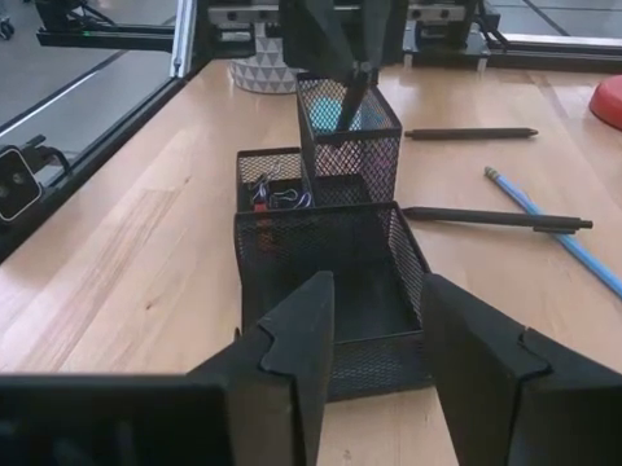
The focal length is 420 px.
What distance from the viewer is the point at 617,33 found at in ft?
10.548

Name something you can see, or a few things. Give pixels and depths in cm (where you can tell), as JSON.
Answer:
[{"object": "light blue pen", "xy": [574, 246], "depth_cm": 29.8}, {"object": "tall cup", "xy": [347, 123]}]

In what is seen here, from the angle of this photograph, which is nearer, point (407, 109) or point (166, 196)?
point (166, 196)

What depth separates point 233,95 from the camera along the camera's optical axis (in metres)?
0.544

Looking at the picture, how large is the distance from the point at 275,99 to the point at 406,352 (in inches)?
16.08

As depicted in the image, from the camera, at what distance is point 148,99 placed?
0.531 metres

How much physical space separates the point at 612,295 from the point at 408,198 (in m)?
0.165

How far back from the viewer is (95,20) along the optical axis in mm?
693

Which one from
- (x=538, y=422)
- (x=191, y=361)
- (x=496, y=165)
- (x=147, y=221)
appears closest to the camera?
(x=538, y=422)

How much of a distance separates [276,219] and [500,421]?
212 millimetres

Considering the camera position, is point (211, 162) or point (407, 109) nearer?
point (211, 162)

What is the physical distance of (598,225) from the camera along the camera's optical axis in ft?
1.061

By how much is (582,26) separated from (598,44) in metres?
3.597

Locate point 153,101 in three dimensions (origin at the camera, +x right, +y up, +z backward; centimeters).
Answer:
(-18.9, 15.8, -52.3)

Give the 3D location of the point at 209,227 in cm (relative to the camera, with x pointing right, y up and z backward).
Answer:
(-7.9, 0.5, -33.8)

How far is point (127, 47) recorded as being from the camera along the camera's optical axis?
0.687m

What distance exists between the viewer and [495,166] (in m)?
0.396

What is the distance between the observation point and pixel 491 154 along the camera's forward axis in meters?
0.414
